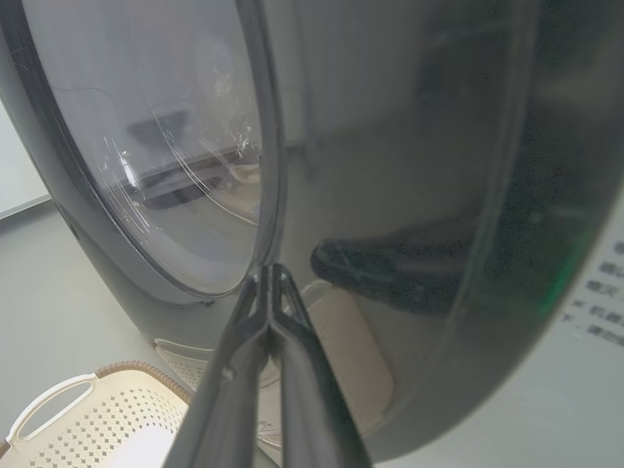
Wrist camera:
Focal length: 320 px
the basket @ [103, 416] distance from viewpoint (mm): 411
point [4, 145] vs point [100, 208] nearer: point [100, 208]
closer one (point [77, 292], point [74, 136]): point [74, 136]
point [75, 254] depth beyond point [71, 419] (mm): 472
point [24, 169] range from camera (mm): 911
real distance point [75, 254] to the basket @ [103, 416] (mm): 619
